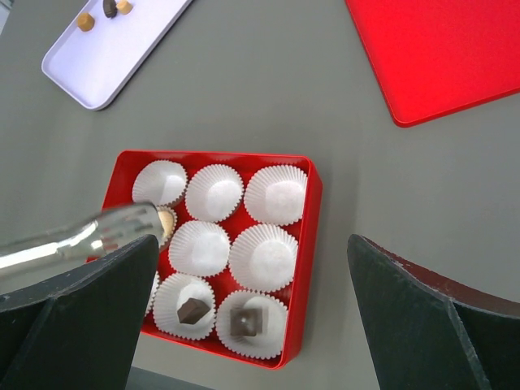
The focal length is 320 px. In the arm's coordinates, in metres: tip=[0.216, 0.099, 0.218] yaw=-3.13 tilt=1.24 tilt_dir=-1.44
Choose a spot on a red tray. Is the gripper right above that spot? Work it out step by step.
Red tray: pixel (131, 162)
Going straight down, the gripper lands at: (318, 281)
Offset right in the image: about -0.223 m
Offset up in the image: about 0.150 m
Image right, in the arm's axes = (cos(yaw), sin(yaw)) = (cos(-3.13), sin(-3.13)) = (-1.000, -0.012)
Image up, in the arm's axes = (-sin(yaw), cos(yaw)) = (0.012, -1.000)
Move = offset right * image right + offset up * image up = -0.223 * (-1.000, -0.012) + 0.150 * (0.012, -1.000) = (0.225, -0.147) m
Goal = tip + move = (0.216, 0.099) + (0.225, -0.147) = (0.441, -0.048) m
Length of the move = sqrt(0.225^2 + (-0.147)^2) = 0.269 m
Lined up (within 0.02 m)? 0.269 >= 0.02, so no
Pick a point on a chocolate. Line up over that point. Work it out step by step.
Chocolate: pixel (193, 309)
Going straight down, the gripper lands at: (318, 281)
Offset right in the image: about -0.131 m
Offset up in the image: about -0.028 m
Image right, in the arm's axes = (cos(yaw), sin(yaw)) = (cos(-3.13), sin(-3.13)) = (-1.000, -0.012)
Image up, in the arm's axes = (-sin(yaw), cos(yaw)) = (0.012, -1.000)
Move = offset right * image right + offset up * image up = -0.131 * (-1.000, -0.012) + (-0.028) * (0.012, -1.000) = (0.131, 0.030) m
Goal = tip + move = (0.216, 0.099) + (0.131, 0.030) = (0.347, 0.129) m
Length of the move = sqrt(0.131^2 + 0.030^2) = 0.134 m
Lined up before the move (within 0.02 m)? 0.134 >= 0.02, so no
